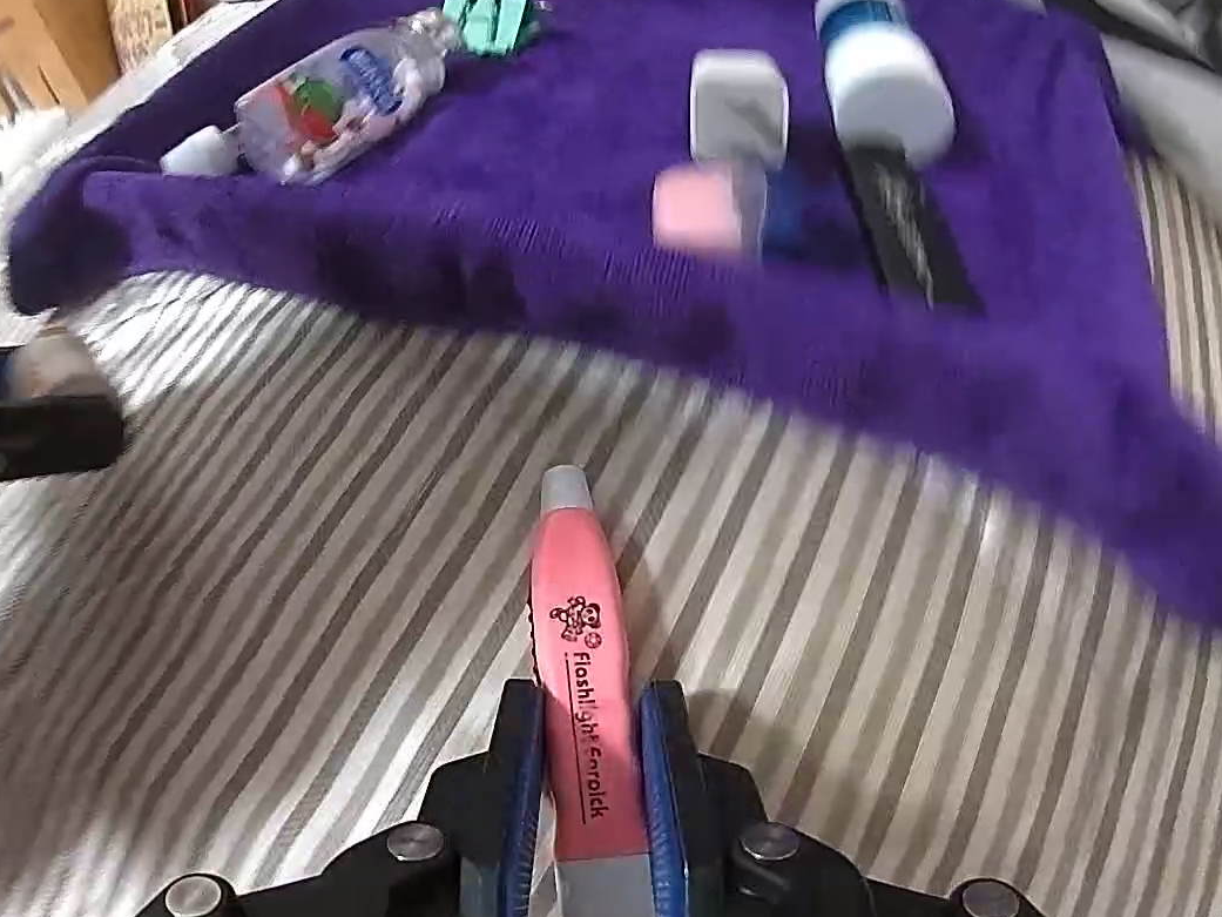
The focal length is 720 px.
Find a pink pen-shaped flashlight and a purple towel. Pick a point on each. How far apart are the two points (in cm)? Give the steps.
Pink pen-shaped flashlight: pixel (584, 661), depth ≈ 12.1 cm
Purple towel: pixel (930, 332), depth ≈ 11.3 cm
Difference across the image ≈ 8.3 cm
Depth difference = 12.1 − 11.3 = 0.8 cm
Distance = √(difference across the image² + depth difference²) = √(8.3² + 0.8²) = 8.3 cm
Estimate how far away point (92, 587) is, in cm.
15.2
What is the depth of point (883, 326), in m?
0.116
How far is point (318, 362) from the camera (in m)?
0.177
